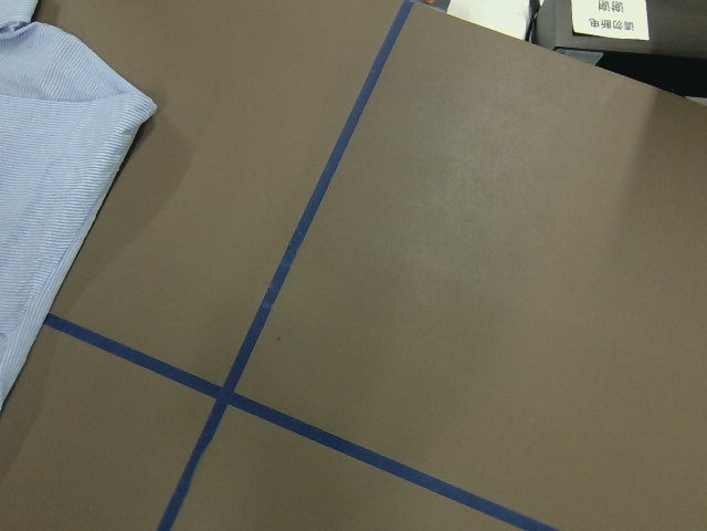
- Tell me the distance from the viewpoint to the surface at (407, 210). Report lengths in centimetres.
- I'd say 44 centimetres.
- the camera and the surface at (588, 193) less than 85 centimetres apart? Write 1 for yes and 0 for no.
- 1
- Give me the depth of the surface at (116, 211). Report lengths in centimetres.
- Estimated at 44 centimetres.
- Say how far the surface at (116, 211) is from the surface at (126, 456). Report lengths in centimetres.
- Somewhere around 20 centimetres.
- i need the depth for the surface at (126, 456)
Report lengths in centimetres.
- About 39 centimetres.
